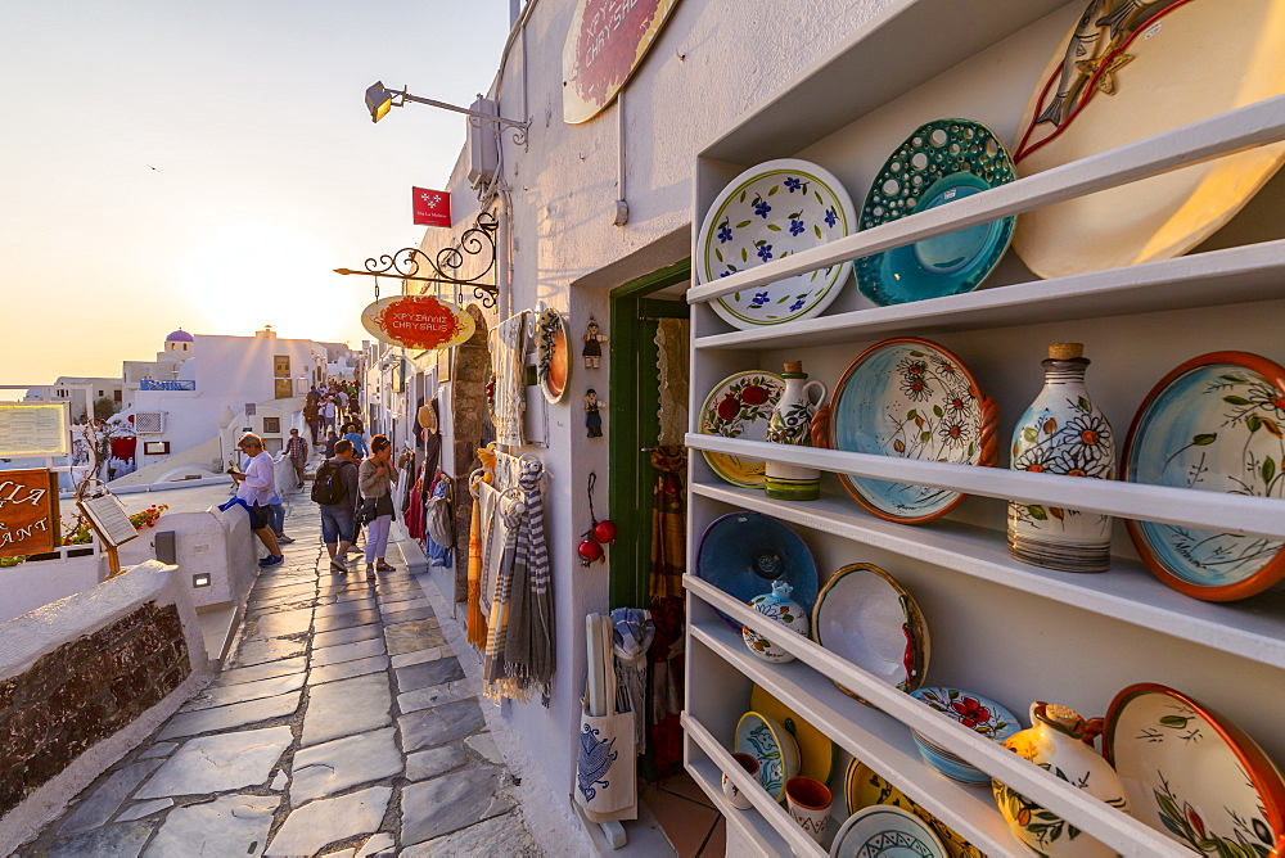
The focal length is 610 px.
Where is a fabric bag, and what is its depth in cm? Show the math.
Pixel: (607, 746)
Edges: (604, 618), (607, 821)
Span in the image = √((607 − 604)² + (821 − 618)²) = 203 px
Actual span ≈ 63.8 cm
Distance = focal length × actual span / span in the image = 610 × 63.8 / 203 = 191.7 cm
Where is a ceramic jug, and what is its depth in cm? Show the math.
Pixel: (1071, 454)
Edges: (1060, 569), (1065, 343)
Span in the image = √((1065 − 1060)² + (569 − 343)²) = 226 px
Actual span ≈ 27.0 cm
Distance = focal length × actual span / span in the image = 610 × 27.0 / 226 = 72.9 cm
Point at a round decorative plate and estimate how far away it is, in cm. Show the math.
Pixel: (909, 423)
Edges: (900, 337), (919, 522)
Span in the image = √((919 − 900)² + (522 − 337)²) = 186 px
Actual span ≈ 28.5 cm
Distance = focal length × actual span / span in the image = 610 × 28.5 / 186 = 93.5 cm
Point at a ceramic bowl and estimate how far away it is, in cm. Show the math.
Pixel: (924, 189)
Edges: (902, 302), (969, 120)
Span in the image = √((969 − 902)² + (302 − 120)²) = 194 px
Actual span ≈ 28.5 cm
Distance = focal length × actual span / span in the image = 610 × 28.5 / 194 = 89.6 cm
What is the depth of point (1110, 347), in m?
0.789
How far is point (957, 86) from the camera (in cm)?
90.3
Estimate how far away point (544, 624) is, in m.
2.094
